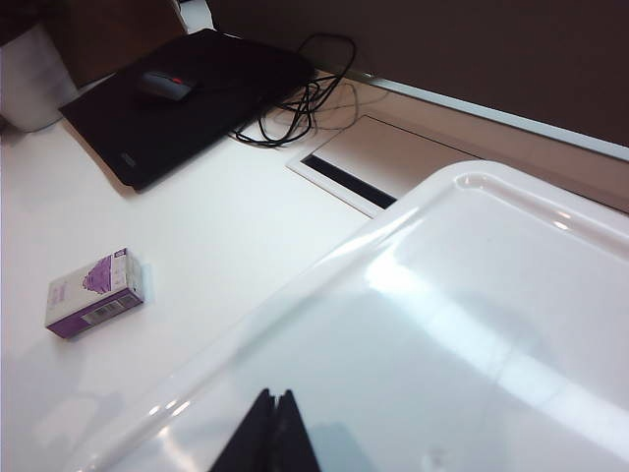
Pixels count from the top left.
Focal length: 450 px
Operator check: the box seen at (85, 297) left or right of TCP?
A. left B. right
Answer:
A
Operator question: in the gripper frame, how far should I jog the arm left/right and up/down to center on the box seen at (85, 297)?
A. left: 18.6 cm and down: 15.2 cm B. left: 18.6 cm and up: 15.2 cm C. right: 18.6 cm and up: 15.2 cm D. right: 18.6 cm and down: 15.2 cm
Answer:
A
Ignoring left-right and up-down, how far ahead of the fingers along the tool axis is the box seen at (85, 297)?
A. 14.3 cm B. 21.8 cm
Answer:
B
